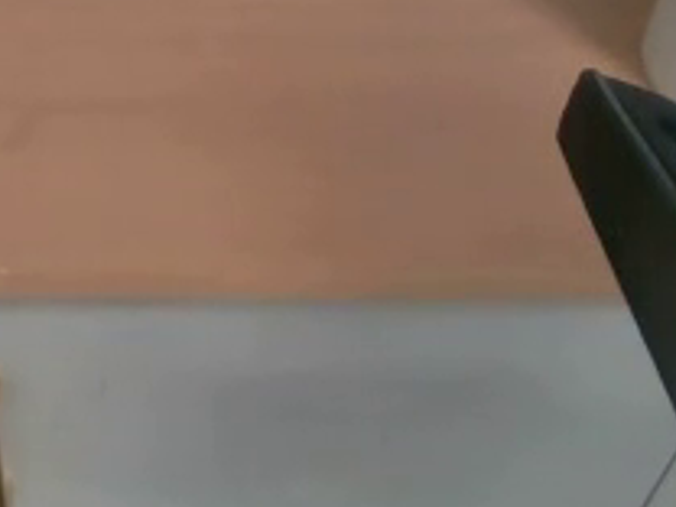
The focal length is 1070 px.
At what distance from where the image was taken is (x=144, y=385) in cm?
51.7

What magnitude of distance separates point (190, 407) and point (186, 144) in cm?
13.4

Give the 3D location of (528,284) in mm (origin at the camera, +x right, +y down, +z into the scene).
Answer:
(77, 12, 482)

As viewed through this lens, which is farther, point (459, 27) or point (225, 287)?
point (459, 27)

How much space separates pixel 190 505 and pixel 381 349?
173mm

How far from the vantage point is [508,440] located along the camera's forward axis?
0.609 meters

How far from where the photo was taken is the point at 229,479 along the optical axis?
23.64 inches

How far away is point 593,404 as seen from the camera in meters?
0.592

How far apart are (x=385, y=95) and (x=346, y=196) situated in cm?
8.2

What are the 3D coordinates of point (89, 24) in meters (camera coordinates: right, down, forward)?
(-0.136, -0.125, 0.563)

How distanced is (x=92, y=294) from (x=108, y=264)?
0.047 ft

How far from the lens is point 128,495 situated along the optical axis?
0.600m

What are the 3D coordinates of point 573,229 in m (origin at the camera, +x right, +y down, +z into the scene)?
(0.099, -0.012, 0.503)

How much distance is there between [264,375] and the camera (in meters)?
0.524

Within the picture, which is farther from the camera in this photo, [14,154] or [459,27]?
[459,27]

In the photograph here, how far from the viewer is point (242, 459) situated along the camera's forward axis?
1.923 ft

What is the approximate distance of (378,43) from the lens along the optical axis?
23.08 inches

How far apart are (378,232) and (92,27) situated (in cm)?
20.2

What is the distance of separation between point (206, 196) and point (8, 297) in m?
0.102

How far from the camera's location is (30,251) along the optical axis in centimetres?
44.0
